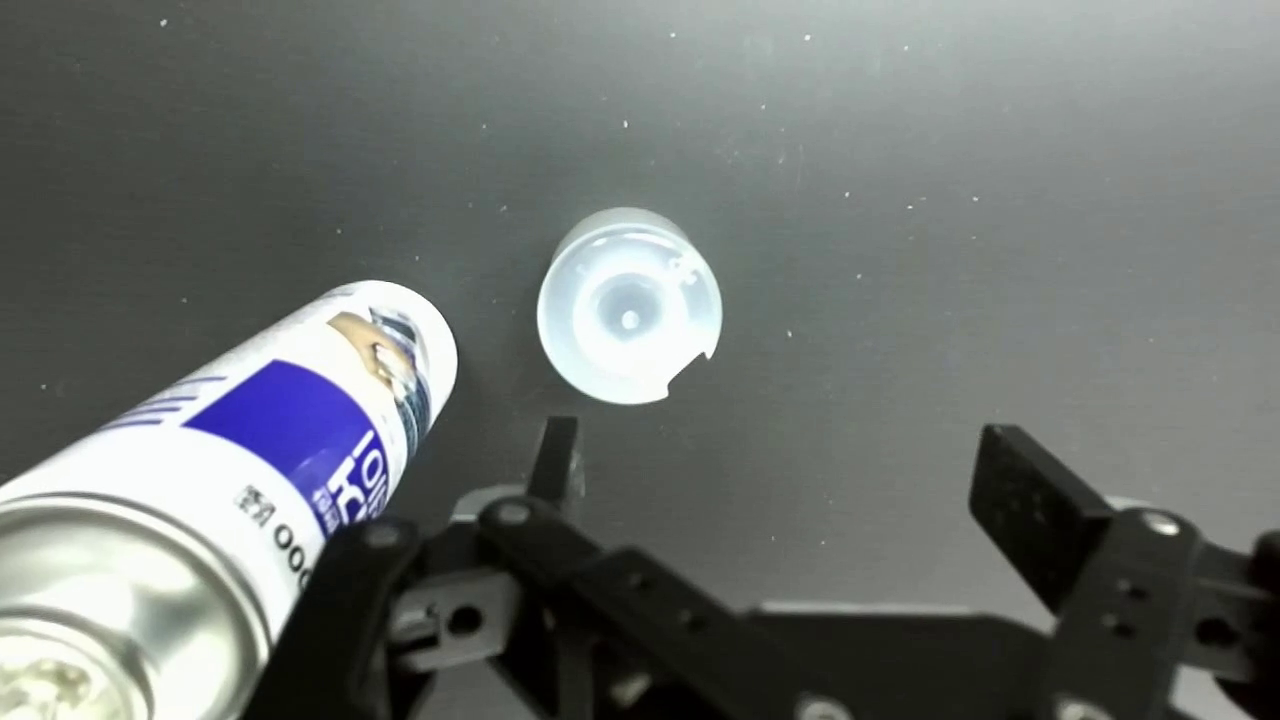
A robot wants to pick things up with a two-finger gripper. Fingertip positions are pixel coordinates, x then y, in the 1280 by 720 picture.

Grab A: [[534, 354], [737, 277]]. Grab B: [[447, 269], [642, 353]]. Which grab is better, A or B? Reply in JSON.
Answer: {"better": "A", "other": "finger_hits_object"}

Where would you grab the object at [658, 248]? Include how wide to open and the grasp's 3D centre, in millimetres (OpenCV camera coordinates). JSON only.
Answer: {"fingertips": [[525, 311], [729, 283]], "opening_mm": 74, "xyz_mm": [-6, -24, 264]}

